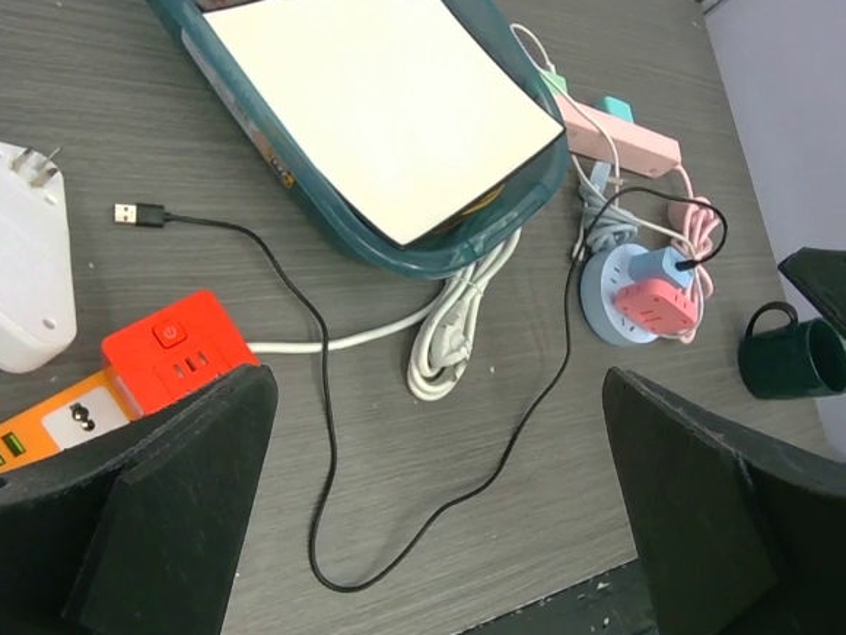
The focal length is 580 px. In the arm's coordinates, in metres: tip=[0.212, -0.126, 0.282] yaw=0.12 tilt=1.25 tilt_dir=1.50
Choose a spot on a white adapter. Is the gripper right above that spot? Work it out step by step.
White adapter: pixel (19, 272)
Where the gripper would land: (231, 454)
Gap right in the image ≈ -0.123 m
Gap up in the image ≈ 0.077 m
Image right, in the arm's axes = (cos(yaw), sin(yaw)) = (cos(0.12), sin(0.12)) = (0.993, 0.120)
Image up, in the arm's axes = (-sin(yaw), cos(yaw)) = (-0.120, 0.993)
Move = gap right * image right + gap up * image up = -0.123 * (0.993, 0.120) + 0.077 * (-0.120, 0.993) = (-0.131, 0.062) m
New position = tip + move = (0.212, -0.126) + (-0.131, 0.062) = (0.081, -0.064) m
Length of the move = sqrt((-0.131)^2 + 0.062^2) = 0.145 m
Lined up (within 0.02 m)? 0.145 >= 0.02, so no
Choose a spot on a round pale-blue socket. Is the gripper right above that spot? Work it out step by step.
Round pale-blue socket: pixel (603, 308)
Where the gripper would land: (231, 454)
Gap right in the image ≈ 0.315 m
Gap up in the image ≈ 0.144 m
Image right, in the arm's axes = (cos(yaw), sin(yaw)) = (cos(0.12), sin(0.12)) = (0.993, 0.120)
Image up, in the arm's axes = (-sin(yaw), cos(yaw)) = (-0.120, 0.993)
Move = gap right * image right + gap up * image up = 0.315 * (0.993, 0.120) + 0.144 * (-0.120, 0.993) = (0.296, 0.181) m
New position = tip + move = (0.212, -0.126) + (0.296, 0.181) = (0.508, 0.055) m
Length of the move = sqrt(0.296^2 + 0.181^2) = 0.347 m
Lined up (within 0.02 m)? 0.347 >= 0.02, so no
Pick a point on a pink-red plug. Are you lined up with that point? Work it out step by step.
Pink-red plug: pixel (657, 302)
Where the gripper would land: (231, 454)
Gap right in the image ≈ 0.334 m
Gap up in the image ≈ 0.140 m
Image right, in the arm's axes = (cos(yaw), sin(yaw)) = (cos(0.12), sin(0.12)) = (0.993, 0.120)
Image up, in the arm's axes = (-sin(yaw), cos(yaw)) = (-0.120, 0.993)
Move = gap right * image right + gap up * image up = 0.334 * (0.993, 0.120) + 0.140 * (-0.120, 0.993) = (0.315, 0.179) m
New position = tip + move = (0.212, -0.126) + (0.315, 0.179) = (0.527, 0.053) m
Length of the move = sqrt(0.315^2 + 0.179^2) = 0.362 m
Lined up (within 0.02 m)? 0.362 >= 0.02, so no
